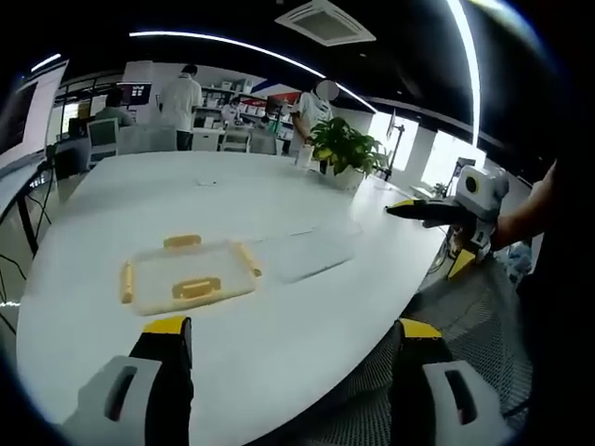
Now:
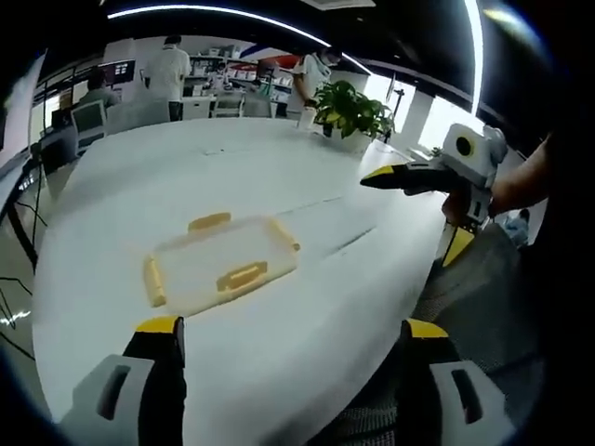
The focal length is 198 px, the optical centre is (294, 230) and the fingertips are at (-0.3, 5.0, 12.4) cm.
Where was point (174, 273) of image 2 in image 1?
[145, 278]
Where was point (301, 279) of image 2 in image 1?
[257, 300]
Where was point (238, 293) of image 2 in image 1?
[193, 303]
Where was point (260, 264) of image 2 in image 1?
[213, 280]
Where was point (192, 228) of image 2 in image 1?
[169, 244]
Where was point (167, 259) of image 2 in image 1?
[142, 267]
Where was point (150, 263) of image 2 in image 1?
[126, 267]
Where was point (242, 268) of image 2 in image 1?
[194, 281]
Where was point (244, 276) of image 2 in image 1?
[196, 288]
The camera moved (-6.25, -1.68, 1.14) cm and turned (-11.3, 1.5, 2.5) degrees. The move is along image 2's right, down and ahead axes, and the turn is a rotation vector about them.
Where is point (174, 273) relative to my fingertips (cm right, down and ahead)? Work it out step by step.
Match in image 1: (145, 278)
Lens distortion: too large to triangulate
Estimated depth: about 20.1 cm
Right of the camera: about -14.3 cm
Down from the camera: about 5.2 cm
Offset = (right, down, depth) - fingertips = (-14.3, 5.2, 20.1) - (-0.3, 5.0, 12.4) = (-14.0, 0.2, 7.7) cm
Between the fingers? no
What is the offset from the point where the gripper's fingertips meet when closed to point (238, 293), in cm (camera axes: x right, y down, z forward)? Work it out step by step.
Match in image 1: (193, 303)
Lens distortion: too large to triangulate
Estimated depth: about 19.9 cm
Right of the camera: about -6.0 cm
Down from the camera: about 6.8 cm
Offset = (right, down, depth) - fingertips = (-6.0, 6.8, 19.9) - (-0.3, 5.0, 12.4) = (-5.7, 1.8, 7.5) cm
Between the fingers? no
